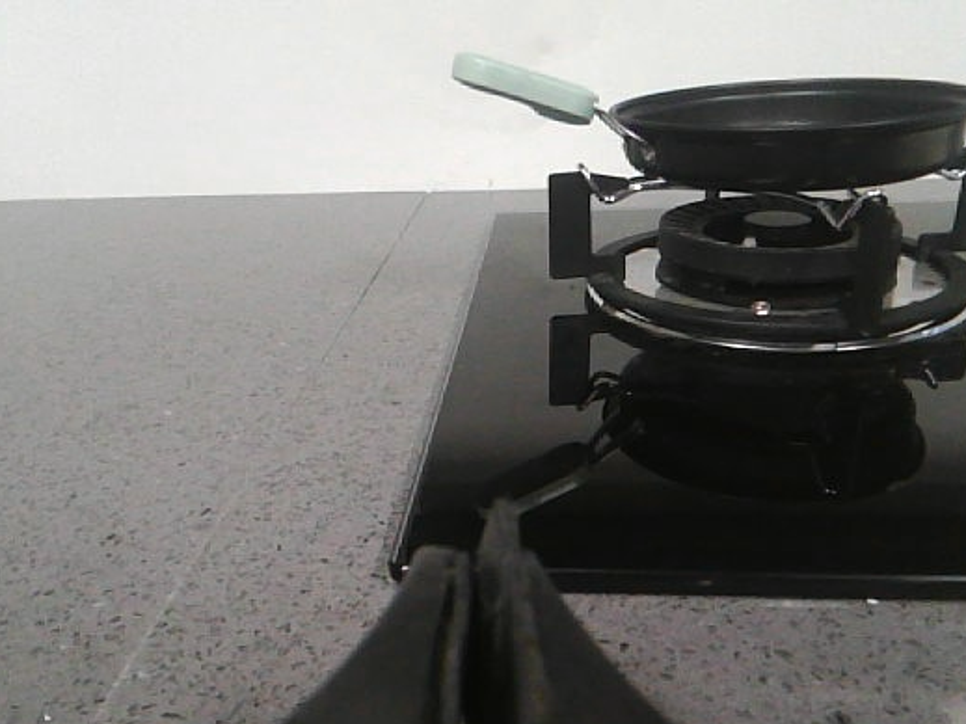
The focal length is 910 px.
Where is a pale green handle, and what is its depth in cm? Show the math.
Position in the image: (551, 97)
Edges: (452, 66), (594, 111)
Size in the image = sqrt((594 - 452)^2 + (111 - 66)^2) = 149 px
Physical size: about 6.3 cm
Depth = focal length * physical size / size in the image = 910 * 6.3 / 149 = 38.5 cm
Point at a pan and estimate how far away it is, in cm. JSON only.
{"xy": [870, 144], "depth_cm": 35.5}
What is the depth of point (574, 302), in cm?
45.3
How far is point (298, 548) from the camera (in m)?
0.27
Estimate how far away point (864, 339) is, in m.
0.37
